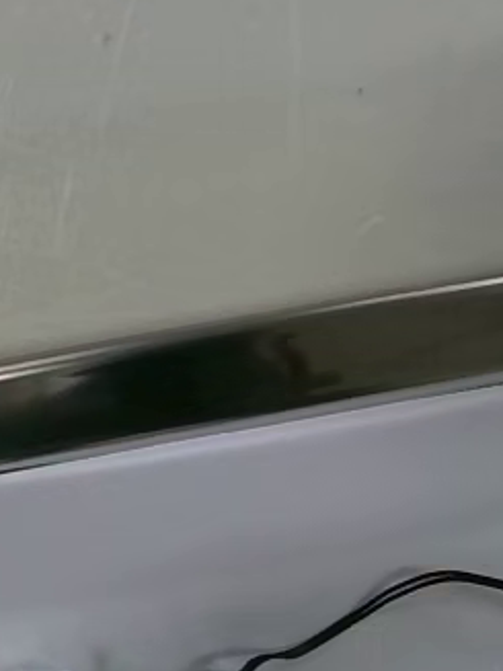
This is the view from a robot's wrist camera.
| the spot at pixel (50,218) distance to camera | 120 millimetres. |
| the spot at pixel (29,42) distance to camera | 116 millimetres. |
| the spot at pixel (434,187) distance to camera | 126 millimetres. |
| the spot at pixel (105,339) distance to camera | 124 millimetres. |
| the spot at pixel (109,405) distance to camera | 95 millimetres. |
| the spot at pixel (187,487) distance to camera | 127 millimetres. |
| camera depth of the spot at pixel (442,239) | 128 millimetres. |
